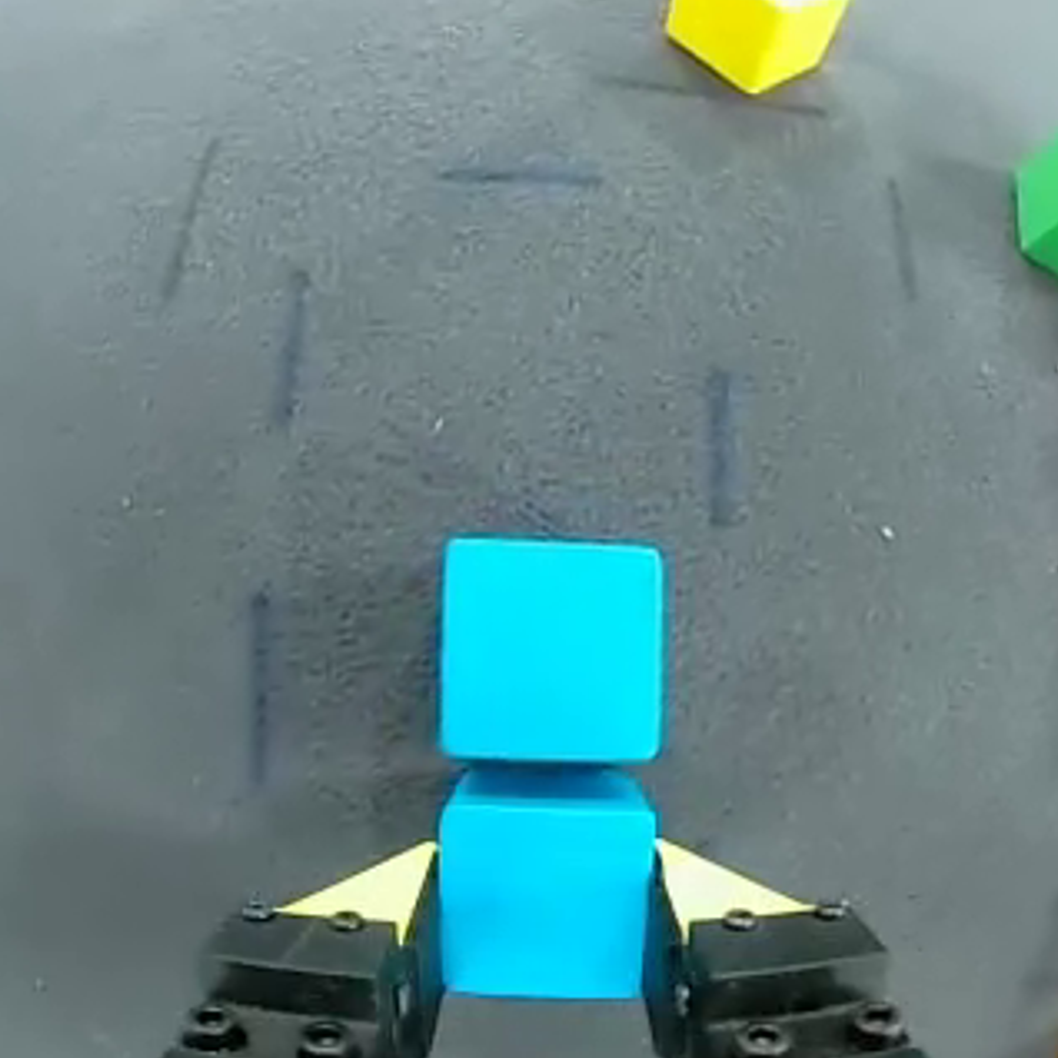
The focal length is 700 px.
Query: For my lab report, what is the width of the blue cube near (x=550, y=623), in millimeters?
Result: roughly 29 mm
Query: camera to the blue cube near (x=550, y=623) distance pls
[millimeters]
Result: 94 mm or so.
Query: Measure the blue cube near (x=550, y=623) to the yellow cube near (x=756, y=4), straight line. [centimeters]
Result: Close to 13.9 cm.
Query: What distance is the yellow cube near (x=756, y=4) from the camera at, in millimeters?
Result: Roughly 107 mm.
